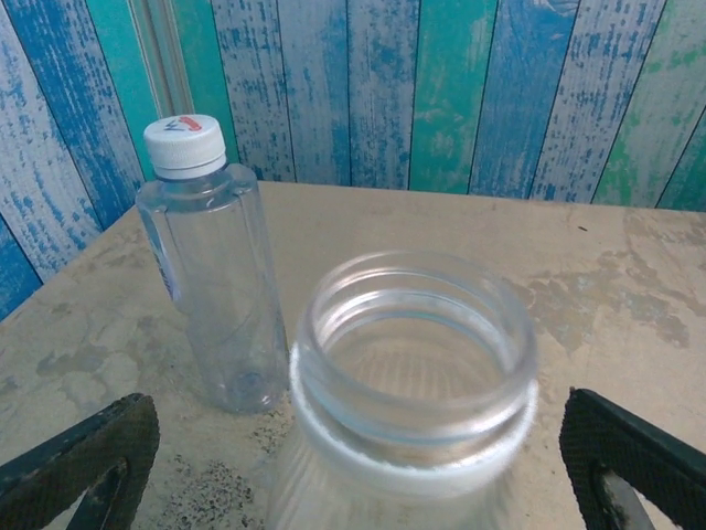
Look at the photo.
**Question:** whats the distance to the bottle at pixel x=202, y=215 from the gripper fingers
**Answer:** approx. 0.127 m

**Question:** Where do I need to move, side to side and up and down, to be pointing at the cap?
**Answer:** left 0.071 m, up 0.037 m

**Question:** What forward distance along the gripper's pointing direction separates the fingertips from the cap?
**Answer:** approx. 0.109 m

